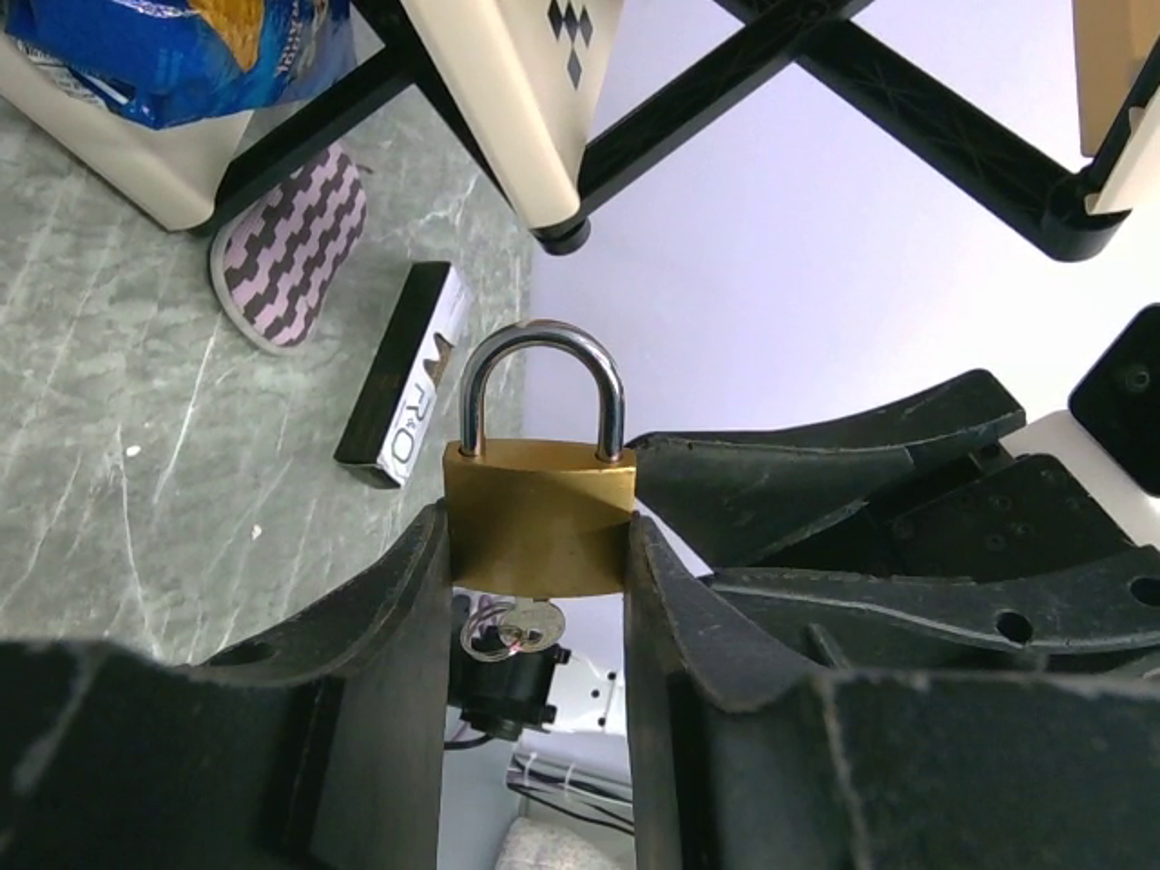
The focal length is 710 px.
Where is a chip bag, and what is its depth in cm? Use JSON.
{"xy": [164, 62], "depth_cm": 24.8}
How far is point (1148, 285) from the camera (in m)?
0.669
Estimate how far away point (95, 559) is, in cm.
35.5
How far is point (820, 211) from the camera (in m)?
0.762
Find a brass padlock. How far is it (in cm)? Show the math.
Location: (537, 508)
Edge pixels: (444, 459), (635, 459)
Size in pixels = 635 - 444 = 191 px
Physical size: about 3.6 cm
Distance from the camera = focal length * physical size / size in pixels = 710 * 3.6 / 191 = 13.4 cm
